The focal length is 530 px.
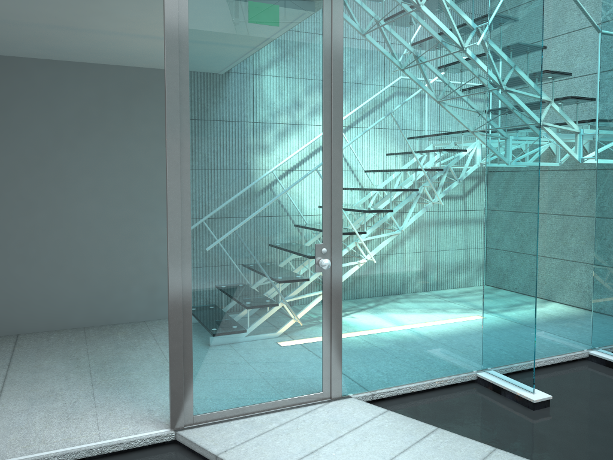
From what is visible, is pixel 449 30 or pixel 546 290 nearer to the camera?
pixel 449 30

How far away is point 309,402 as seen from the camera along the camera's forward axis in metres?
2.66

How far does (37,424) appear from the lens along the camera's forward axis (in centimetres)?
244

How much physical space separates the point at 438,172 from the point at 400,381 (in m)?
1.16

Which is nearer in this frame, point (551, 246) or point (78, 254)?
point (551, 246)

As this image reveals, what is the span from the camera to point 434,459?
2.13 m

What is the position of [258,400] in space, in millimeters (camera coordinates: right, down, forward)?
(-229, 909, 2555)

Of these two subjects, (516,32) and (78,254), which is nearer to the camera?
(516,32)

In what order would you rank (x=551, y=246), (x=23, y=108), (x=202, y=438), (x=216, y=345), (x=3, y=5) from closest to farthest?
(x=202, y=438) → (x=216, y=345) → (x=3, y=5) → (x=551, y=246) → (x=23, y=108)

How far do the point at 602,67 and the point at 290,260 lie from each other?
95.8 inches

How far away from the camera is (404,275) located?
113 inches

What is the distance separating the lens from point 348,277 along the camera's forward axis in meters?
2.72

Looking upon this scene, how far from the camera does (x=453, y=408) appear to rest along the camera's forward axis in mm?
2753

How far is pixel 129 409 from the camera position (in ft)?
8.51

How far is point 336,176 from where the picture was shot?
8.71ft

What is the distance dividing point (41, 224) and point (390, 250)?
2628mm

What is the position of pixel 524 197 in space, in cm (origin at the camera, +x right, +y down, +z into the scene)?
(115, -8, 281)

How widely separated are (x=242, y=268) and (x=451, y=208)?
1.25m

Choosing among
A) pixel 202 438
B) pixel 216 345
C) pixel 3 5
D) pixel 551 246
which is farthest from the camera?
pixel 551 246

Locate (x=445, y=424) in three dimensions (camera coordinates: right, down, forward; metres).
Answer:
(0.67, 1.03, 2.57)

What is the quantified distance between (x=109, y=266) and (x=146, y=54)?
1.63m

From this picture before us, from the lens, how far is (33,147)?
385cm

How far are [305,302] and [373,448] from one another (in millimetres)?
734
